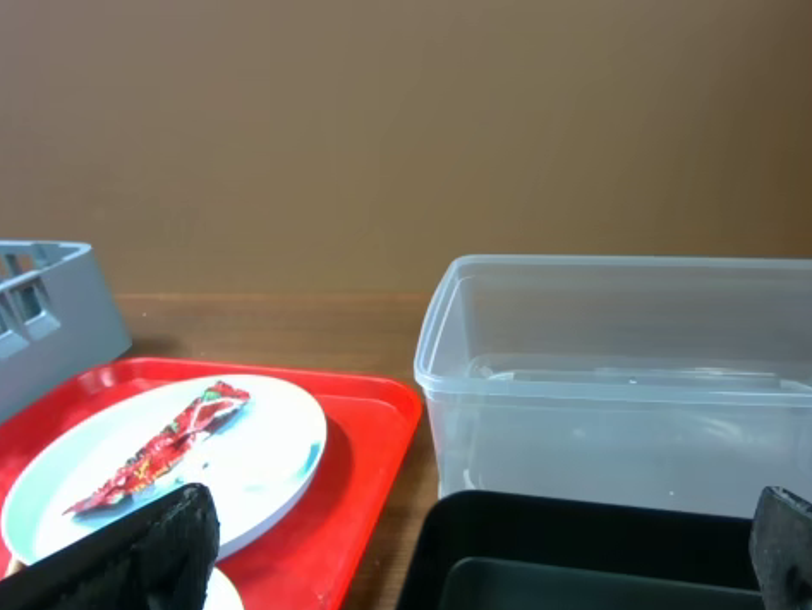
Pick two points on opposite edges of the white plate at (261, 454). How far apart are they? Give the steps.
True size ≈ 18.3 cm
Opposite edges: (23, 471), (316, 464)
Apparent size = √((316 − 23)² + (471 − 464)²) = 293 px
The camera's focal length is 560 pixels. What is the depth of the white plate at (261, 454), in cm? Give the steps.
Depth = focal length × true size / apparent size = 560 × 18.3 / 293 = 35.0 cm
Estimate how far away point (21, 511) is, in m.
0.323
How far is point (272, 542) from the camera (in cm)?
31.9
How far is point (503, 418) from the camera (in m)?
0.286
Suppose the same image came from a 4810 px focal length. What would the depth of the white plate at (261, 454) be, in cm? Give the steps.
Depth = focal length × true size / apparent size = 4810 × 18.3 / 293 = 300.4 cm
